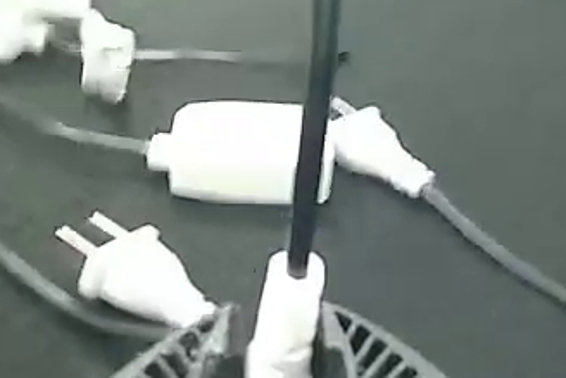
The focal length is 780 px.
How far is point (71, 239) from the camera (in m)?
0.214
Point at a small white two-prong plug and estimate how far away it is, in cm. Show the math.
Location: (133, 273)
Edges: (121, 310), (149, 226)
Size in the image = √((149 - 121)² + (310 - 226)²) = 89 px
Actual size ≈ 2.4 cm
Distance = focal length × actual size / size in the image = 780 × 2.4 / 89 = 21.0 cm
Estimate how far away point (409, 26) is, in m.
0.330
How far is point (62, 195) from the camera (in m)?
0.227
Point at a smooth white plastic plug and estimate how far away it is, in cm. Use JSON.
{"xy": [228, 149], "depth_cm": 22.9}
